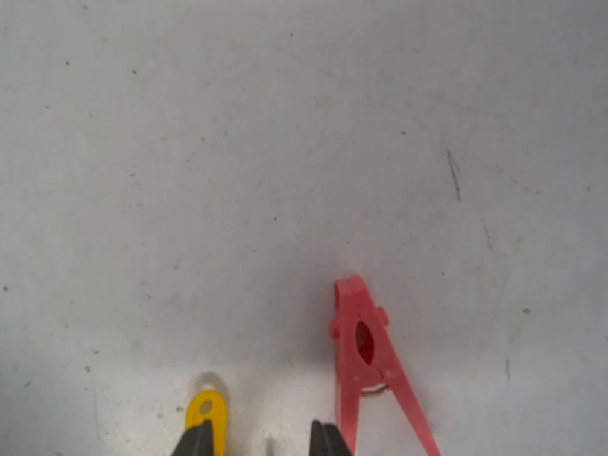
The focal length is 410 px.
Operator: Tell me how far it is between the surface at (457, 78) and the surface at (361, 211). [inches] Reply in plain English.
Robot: The vector from the surface at (457, 78) to the surface at (361, 211) has a length of 1.8 in.
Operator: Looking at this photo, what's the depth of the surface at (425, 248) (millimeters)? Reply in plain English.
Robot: From where the picture was taken, the surface at (425, 248) is about 124 mm away.
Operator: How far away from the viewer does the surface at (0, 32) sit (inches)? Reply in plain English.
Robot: The range from the camera to the surface at (0, 32) is 4.3 in.
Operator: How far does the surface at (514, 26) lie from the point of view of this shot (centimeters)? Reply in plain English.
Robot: From where the picture was taken, the surface at (514, 26) is about 12.1 cm away.
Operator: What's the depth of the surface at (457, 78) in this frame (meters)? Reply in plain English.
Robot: The camera sees the surface at (457, 78) at a depth of 0.121 m.
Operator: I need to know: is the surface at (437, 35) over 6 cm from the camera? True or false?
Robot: true
